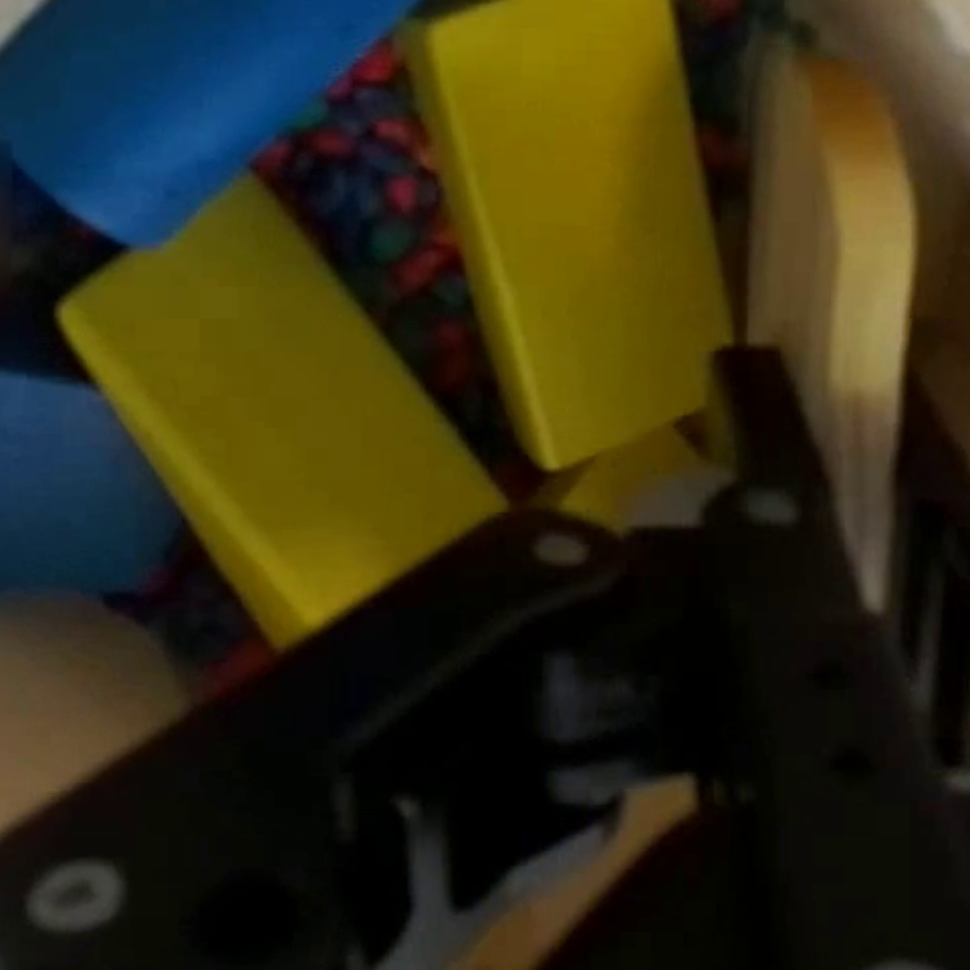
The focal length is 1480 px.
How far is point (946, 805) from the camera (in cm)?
8.5
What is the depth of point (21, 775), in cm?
15.4
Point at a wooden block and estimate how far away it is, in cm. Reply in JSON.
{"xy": [545, 63], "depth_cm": 16.4}
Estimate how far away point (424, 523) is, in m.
0.173
